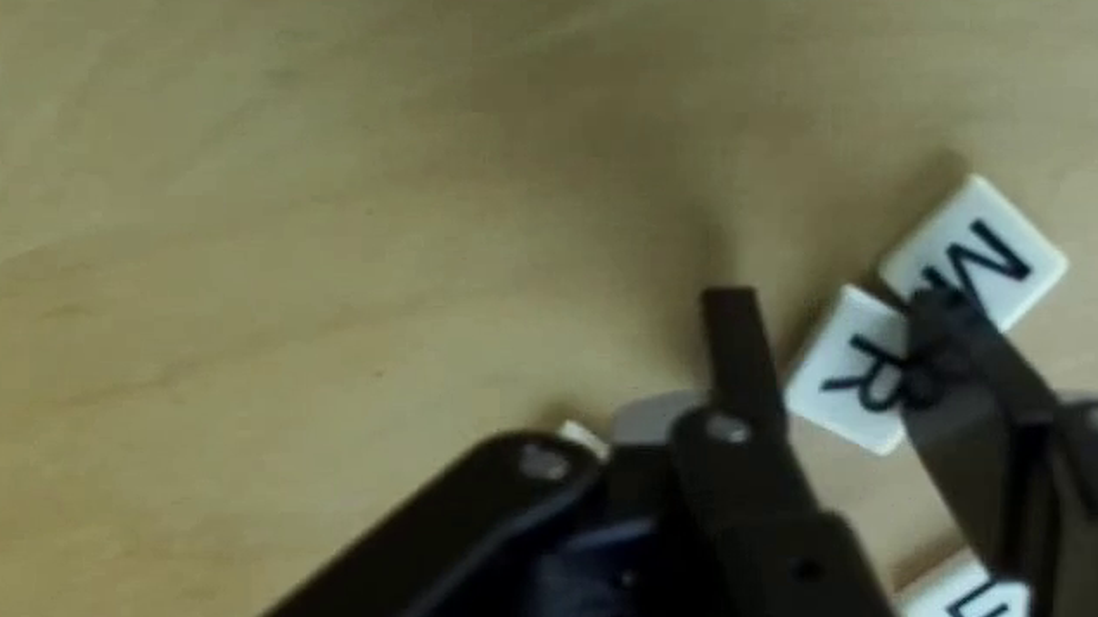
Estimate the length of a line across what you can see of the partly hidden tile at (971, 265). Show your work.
Real size ~ 1.9 cm
Edge pixels: (925, 219), (1023, 317)
Size in the image = sqrt((1023 - 925)**2 + (317 - 219)**2) = 139 px
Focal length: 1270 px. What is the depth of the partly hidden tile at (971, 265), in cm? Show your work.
Distance from the camera = focal length * real size / size in the image = 1270 * 1.9 / 139 = 17.4 cm
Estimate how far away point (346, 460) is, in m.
0.18
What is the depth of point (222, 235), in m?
0.17
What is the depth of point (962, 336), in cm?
15.9
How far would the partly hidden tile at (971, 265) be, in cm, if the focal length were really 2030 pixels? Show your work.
Distance from the camera = focal length * real size / size in the image = 2030 * 1.9 / 139 = 27.7 cm
